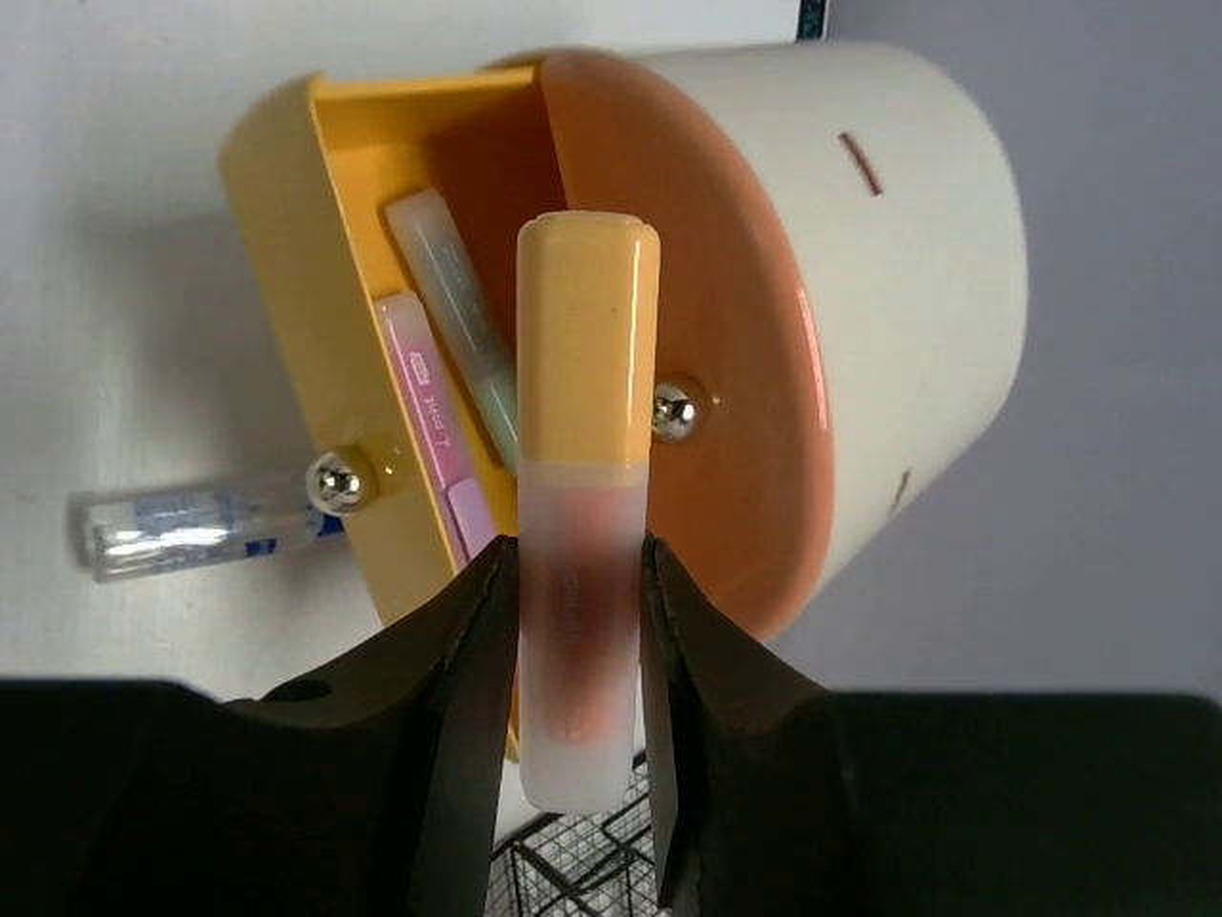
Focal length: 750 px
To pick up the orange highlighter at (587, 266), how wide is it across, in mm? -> 23 mm
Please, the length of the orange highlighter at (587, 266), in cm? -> 11.9 cm
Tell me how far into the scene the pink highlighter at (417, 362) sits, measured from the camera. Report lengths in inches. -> 10.9 in
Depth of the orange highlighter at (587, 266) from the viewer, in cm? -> 12.7 cm
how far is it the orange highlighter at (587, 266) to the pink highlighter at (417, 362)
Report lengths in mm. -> 164 mm
